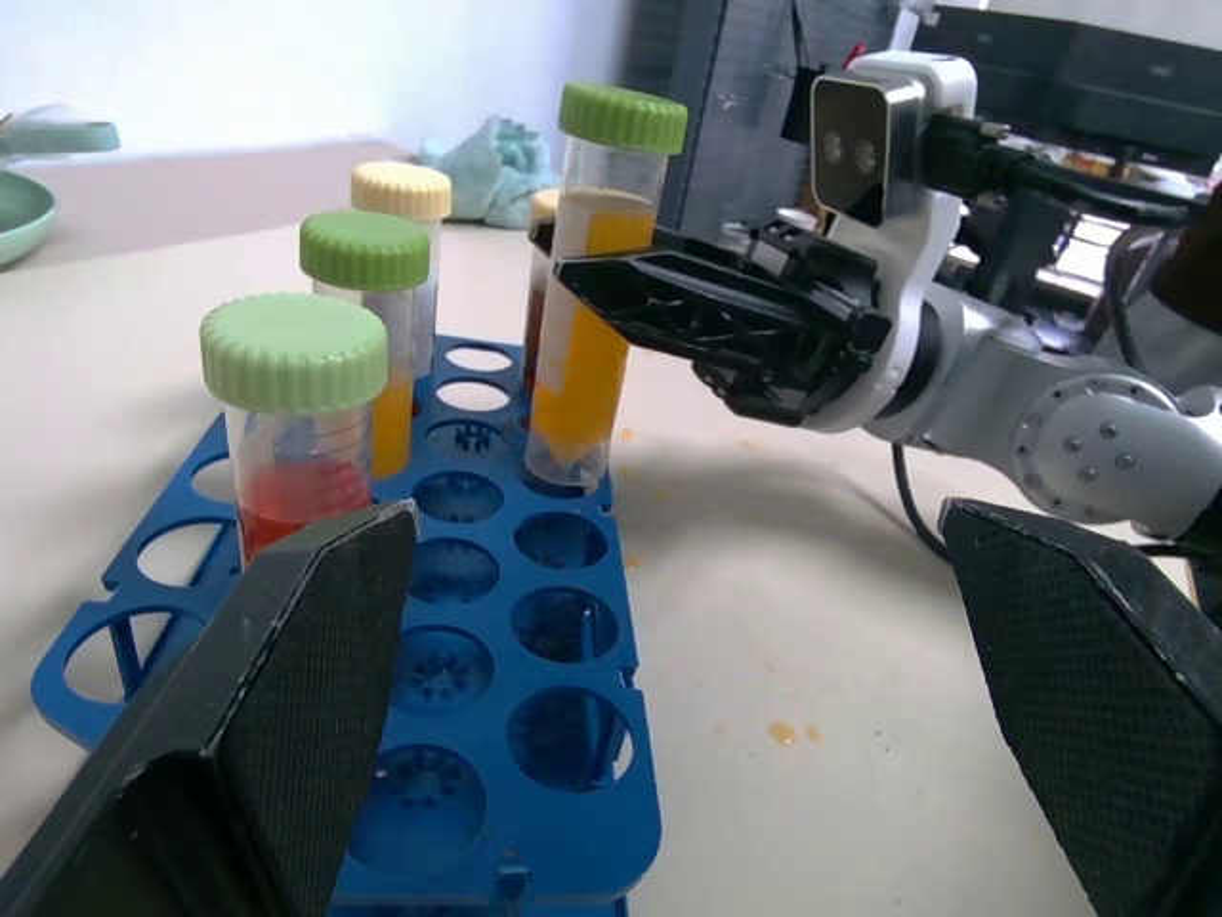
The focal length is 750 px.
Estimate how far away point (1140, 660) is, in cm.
6.4
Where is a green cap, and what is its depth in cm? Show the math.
Location: (281, 352)
Edge pixels: (203, 354), (386, 354)
Apparent size = 386 - 203 = 183 px
Physical size: about 3.3 cm
Depth = focal length * physical size / apparent size = 750 * 3.3 / 183 = 13.5 cm
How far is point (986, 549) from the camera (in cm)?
9.0
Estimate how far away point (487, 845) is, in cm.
13.7
